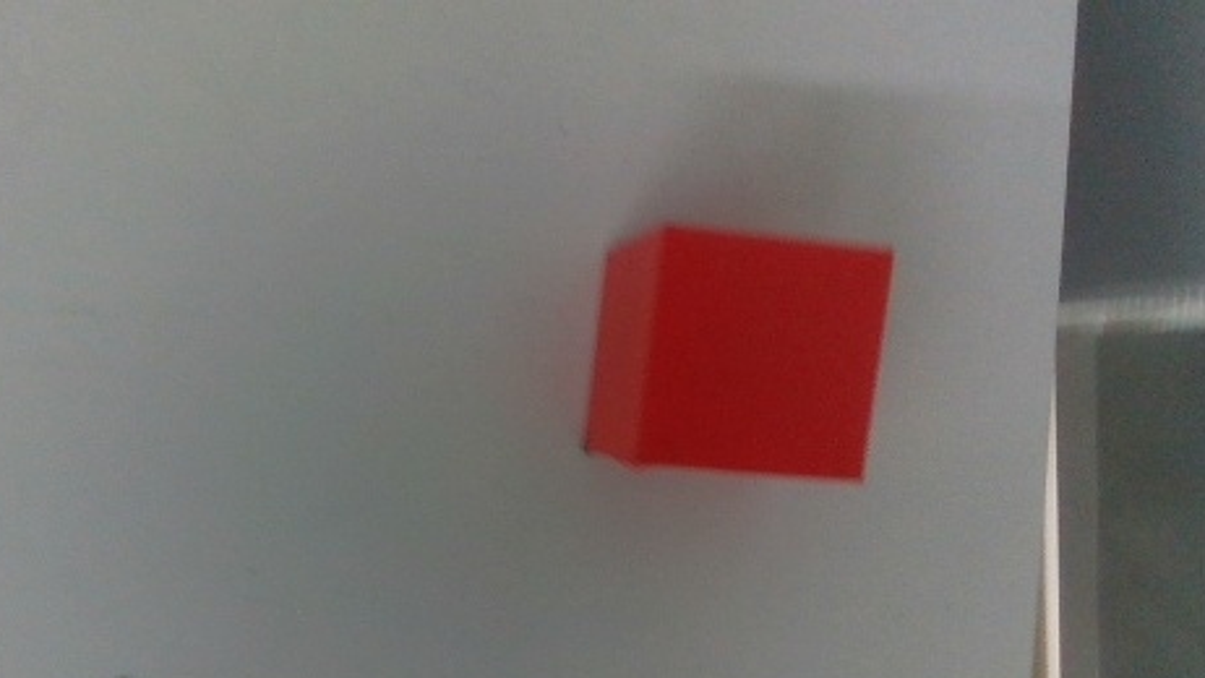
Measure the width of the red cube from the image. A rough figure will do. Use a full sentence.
Measured across, the red cube comes to 6 cm.

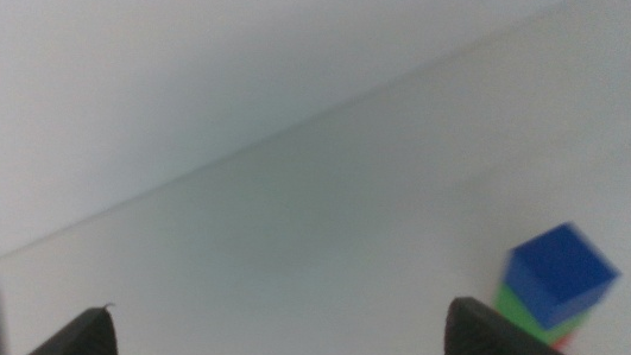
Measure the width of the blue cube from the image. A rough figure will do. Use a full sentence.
Measured across, the blue cube comes to 6 cm.

